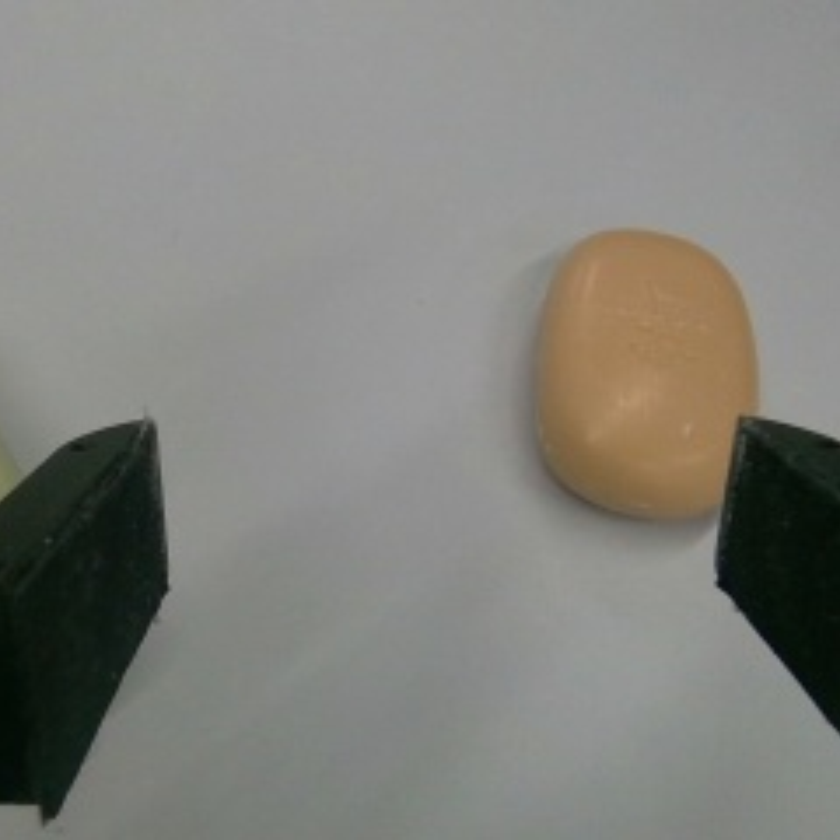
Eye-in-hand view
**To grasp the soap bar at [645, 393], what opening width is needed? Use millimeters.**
57

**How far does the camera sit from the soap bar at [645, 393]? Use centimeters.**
18.8

